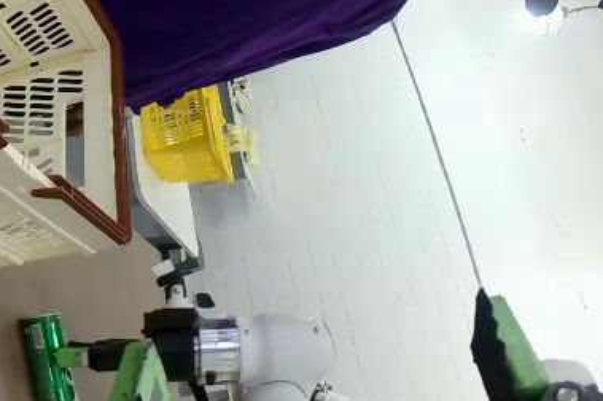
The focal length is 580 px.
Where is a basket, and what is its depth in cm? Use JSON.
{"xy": [185, 132], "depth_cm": 143.9}
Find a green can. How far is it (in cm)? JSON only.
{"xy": [43, 331], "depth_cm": 65.4}
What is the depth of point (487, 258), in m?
4.311
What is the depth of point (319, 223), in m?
4.697
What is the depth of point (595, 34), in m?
4.673
